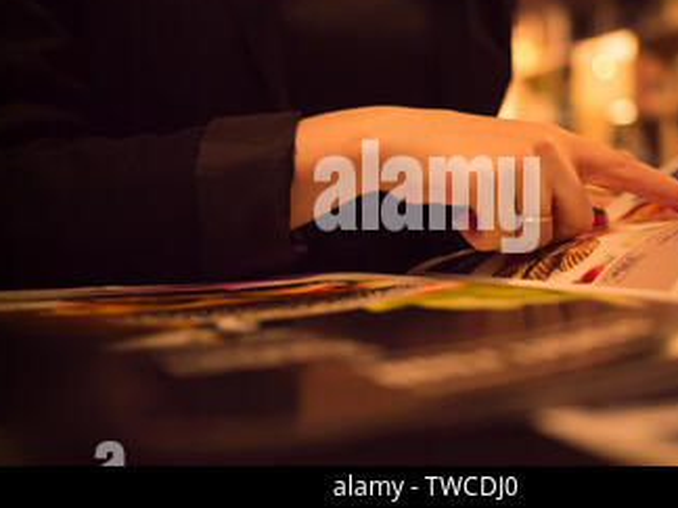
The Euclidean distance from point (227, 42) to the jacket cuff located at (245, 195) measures 155 mm.
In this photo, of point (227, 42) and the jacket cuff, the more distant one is point (227, 42).
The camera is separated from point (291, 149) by 376 mm.
